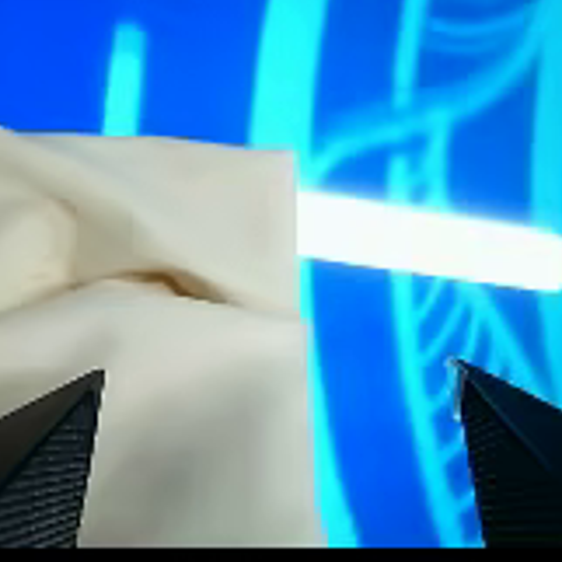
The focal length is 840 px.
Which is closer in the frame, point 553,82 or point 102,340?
point 102,340

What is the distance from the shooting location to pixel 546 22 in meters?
0.28

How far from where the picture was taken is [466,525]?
0.895 feet

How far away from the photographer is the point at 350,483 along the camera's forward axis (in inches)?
10.34

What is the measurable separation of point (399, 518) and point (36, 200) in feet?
0.49

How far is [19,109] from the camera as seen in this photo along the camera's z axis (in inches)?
9.20

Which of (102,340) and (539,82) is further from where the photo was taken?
(539,82)

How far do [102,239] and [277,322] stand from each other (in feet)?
0.17

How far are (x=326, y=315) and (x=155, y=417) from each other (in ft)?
0.24

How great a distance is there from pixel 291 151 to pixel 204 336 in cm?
6.8

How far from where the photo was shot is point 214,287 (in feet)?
0.72

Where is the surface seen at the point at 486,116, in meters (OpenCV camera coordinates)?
(0.068, -0.054, 0.277)

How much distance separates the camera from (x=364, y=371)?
0.26 metres

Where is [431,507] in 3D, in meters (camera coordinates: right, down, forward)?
(0.048, 0.073, 0.270)

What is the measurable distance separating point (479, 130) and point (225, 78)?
0.09 meters

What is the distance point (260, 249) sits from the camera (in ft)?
0.76

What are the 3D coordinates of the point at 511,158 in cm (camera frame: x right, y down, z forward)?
(7.7, -4.1, 28.0)

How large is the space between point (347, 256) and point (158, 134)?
69 mm

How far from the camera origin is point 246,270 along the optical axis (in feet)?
0.74

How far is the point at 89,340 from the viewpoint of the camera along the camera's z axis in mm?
204
